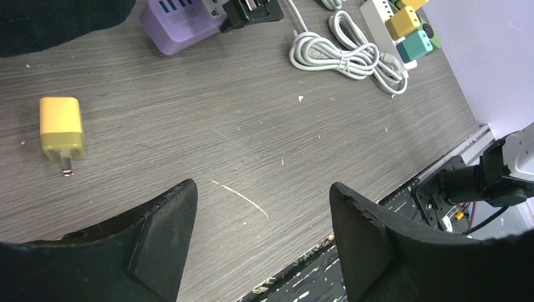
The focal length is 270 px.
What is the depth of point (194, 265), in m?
0.27
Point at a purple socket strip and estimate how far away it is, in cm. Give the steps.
Location: (179, 21)
Opposite edges: (145, 27), (219, 27)
Size in pixels = 219 - 145 = 74 px
Physical size ≈ 7.7 cm
Depth = focal length · physical size / size in pixels = 270 · 7.7 / 74 = 28.1 cm
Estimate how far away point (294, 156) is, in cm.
36.4
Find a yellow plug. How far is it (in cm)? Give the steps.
Location: (62, 127)
Opposite edges: (59, 97), (65, 175)
Size in pixels = √((65 - 59)² + (175 - 97)²) = 78 px
Physical size ≈ 6.4 cm
Depth = focal length · physical size / size in pixels = 270 · 6.4 / 78 = 22.2 cm
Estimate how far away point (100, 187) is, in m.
0.25
